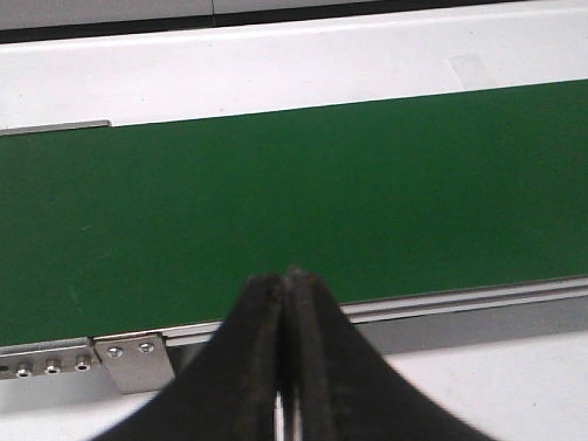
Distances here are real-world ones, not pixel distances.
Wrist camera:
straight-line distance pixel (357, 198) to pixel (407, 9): 311 mm
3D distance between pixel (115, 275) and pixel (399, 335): 177 mm
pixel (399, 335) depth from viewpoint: 368 mm
